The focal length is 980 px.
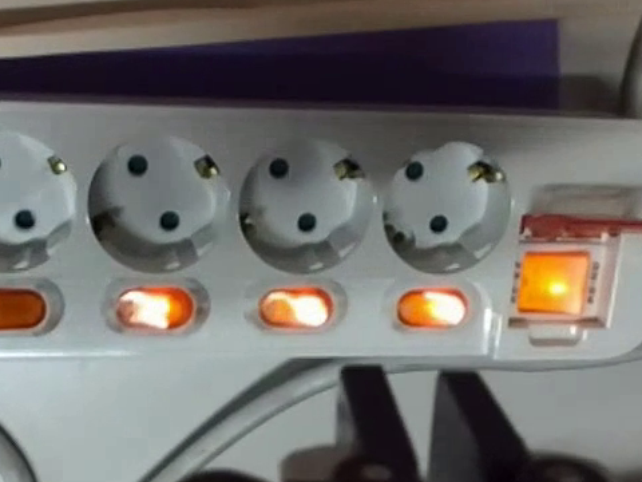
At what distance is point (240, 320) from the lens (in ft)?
0.957

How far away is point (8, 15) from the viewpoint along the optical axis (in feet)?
0.931

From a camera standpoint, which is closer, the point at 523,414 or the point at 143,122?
the point at 143,122

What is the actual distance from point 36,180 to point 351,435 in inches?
6.44

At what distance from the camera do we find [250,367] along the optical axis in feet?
1.095

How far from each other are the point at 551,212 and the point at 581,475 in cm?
17.8

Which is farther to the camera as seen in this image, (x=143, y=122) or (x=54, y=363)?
(x=54, y=363)

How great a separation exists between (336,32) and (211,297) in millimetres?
84

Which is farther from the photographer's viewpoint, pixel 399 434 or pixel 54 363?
pixel 54 363

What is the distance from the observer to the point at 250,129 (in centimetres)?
27.3

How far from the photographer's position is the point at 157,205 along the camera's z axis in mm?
290

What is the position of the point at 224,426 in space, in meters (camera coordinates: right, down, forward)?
(-0.034, 0.064, 0.333)

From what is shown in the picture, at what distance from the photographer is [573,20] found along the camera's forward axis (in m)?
0.333

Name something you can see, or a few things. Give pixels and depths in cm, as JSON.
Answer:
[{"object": "power strip", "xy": [83, 240], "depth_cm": 27.2}]

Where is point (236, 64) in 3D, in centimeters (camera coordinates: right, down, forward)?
(-2.7, -5.3, 30.5)

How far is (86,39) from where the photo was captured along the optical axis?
27.1 cm

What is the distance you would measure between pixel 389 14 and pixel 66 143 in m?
0.100

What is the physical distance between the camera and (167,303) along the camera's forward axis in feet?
0.937
